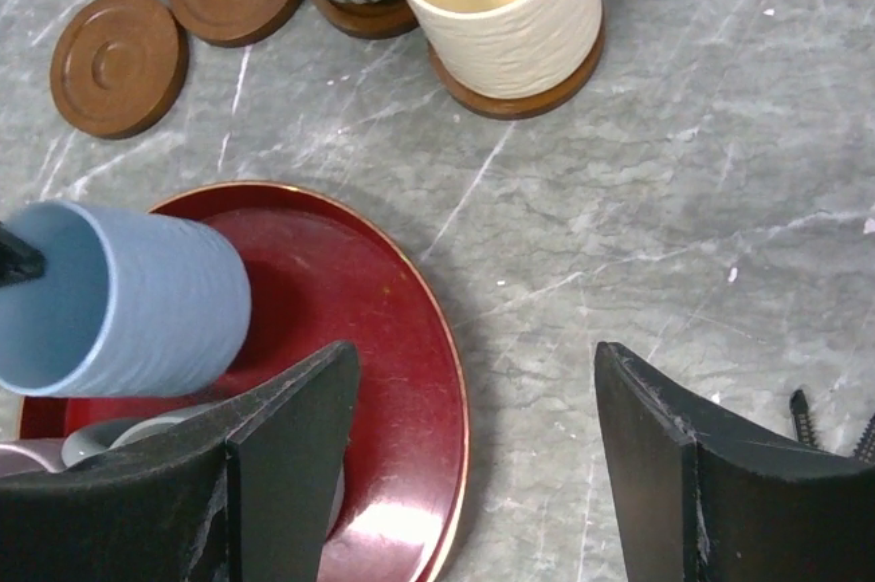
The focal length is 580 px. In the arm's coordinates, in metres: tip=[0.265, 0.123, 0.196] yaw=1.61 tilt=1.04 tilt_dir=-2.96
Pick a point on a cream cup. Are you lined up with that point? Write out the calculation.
Cream cup: pixel (509, 15)
Where the gripper would land if it went straight down: (565, 364)
Error right in the picture ≈ -0.012 m
Error up in the picture ≈ 0.156 m
Picture right, in the arm's axes = (cos(yaw), sin(yaw)) = (cos(1.61), sin(1.61)) = (-0.039, 0.999)
Picture up, in the arm's axes = (-sin(yaw), cos(yaw)) = (-0.999, -0.039)
Move = error right × picture right + error up × picture up = -0.012 × (-0.039, 0.999) + 0.156 × (-0.999, -0.039) = (-0.155, -0.018) m
Target = tip + move = (0.265, 0.123) + (-0.155, -0.018) = (0.110, 0.105) m
Length of the move = √((-0.155)² + (-0.018)²) = 0.156 m
Lined up (within 0.02 m)? 0.156 ≥ 0.02, so no
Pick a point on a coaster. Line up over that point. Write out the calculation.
Coaster: pixel (522, 107)
Where the gripper would land if it went straight down: (565, 364)
Error right in the picture ≈ -0.021 m
Error up in the picture ≈ 0.149 m
Picture right, in the arm's axes = (cos(yaw), sin(yaw)) = (cos(1.61), sin(1.61)) = (-0.039, 0.999)
Picture up, in the arm's axes = (-sin(yaw), cos(yaw)) = (-0.999, -0.039)
Move = error right × picture right + error up × picture up = -0.021 × (-0.039, 0.999) + 0.149 × (-0.999, -0.039) = (-0.148, -0.027) m
Target = tip + move = (0.265, 0.123) + (-0.148, -0.027) = (0.117, 0.096) m
Length of the move = √((-0.148)² + (-0.027)²) = 0.150 m
Lined up to begin with (within 0.02 m)? 0.150 ≥ 0.02, so no
